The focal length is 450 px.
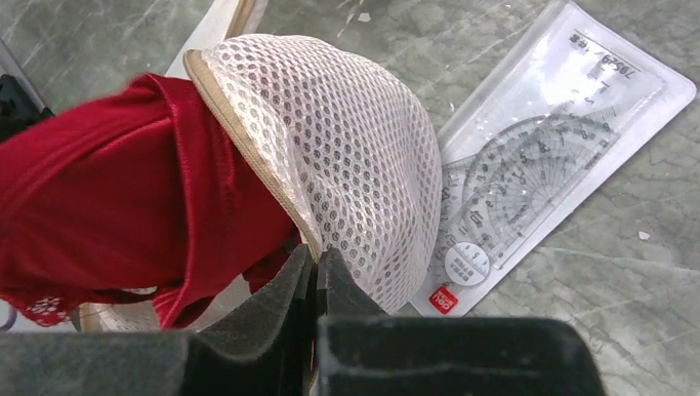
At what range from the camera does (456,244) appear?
0.823 feet

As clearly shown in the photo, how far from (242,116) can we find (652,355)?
0.215m

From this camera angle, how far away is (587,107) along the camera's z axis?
0.739 feet

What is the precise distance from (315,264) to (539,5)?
7.87 inches

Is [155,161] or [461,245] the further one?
[461,245]

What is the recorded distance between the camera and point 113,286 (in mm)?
158

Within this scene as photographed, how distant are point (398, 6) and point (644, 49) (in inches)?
5.36

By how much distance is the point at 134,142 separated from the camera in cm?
14.1

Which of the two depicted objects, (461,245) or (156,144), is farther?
(461,245)

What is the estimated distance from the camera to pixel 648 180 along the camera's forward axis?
0.705 ft

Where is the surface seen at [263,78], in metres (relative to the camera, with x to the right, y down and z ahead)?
(-0.032, -0.044, 0.162)

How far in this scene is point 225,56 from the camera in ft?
0.532

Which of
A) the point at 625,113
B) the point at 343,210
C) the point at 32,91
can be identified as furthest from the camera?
the point at 32,91

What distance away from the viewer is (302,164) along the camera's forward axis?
0.159m

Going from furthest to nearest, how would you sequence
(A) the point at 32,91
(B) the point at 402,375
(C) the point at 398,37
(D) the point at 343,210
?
(A) the point at 32,91
(C) the point at 398,37
(D) the point at 343,210
(B) the point at 402,375

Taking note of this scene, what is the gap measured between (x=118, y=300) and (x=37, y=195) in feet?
0.187

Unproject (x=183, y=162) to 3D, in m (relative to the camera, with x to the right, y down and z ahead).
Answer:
(-0.053, -0.011, 0.141)

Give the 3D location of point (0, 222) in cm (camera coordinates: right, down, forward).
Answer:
(-10.6, 0.7, 12.9)

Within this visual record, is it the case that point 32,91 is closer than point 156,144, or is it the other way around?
point 156,144

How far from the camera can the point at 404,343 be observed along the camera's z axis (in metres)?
0.033

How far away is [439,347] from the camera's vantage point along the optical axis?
0.033 m

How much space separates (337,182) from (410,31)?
0.487 ft

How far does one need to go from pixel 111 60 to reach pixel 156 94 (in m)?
0.314
